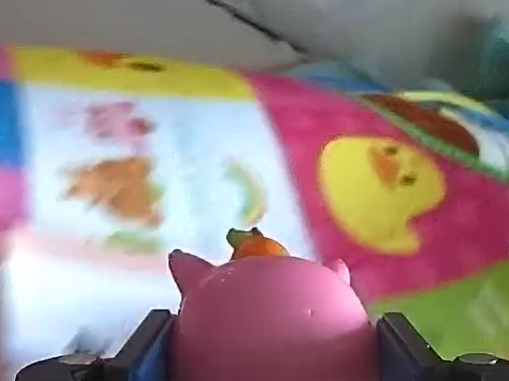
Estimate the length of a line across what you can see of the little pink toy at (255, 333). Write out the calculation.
Actual span ≈ 3.9 cm
Edge pixels: (172, 333), (377, 335)
Span in the image = √((377 - 172)² + (335 - 333)²) = 205 px
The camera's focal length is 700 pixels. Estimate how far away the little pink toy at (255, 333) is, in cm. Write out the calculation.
Depth = focal length · actual span / span in the image = 700 · 3.9 / 205 = 13.3 cm
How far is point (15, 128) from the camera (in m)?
0.424
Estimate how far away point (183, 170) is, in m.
0.474
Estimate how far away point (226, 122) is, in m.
0.530
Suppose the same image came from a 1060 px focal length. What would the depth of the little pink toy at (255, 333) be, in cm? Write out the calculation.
Depth = focal length · actual span / span in the image = 1060 · 3.9 / 205 = 20.2 cm
